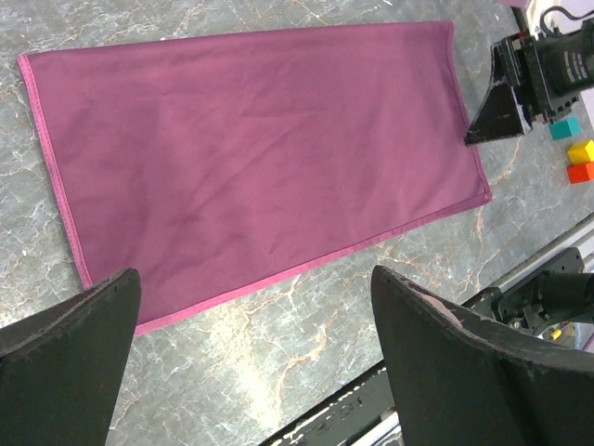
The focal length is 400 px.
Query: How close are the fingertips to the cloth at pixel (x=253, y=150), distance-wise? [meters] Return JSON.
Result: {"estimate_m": 0.253}
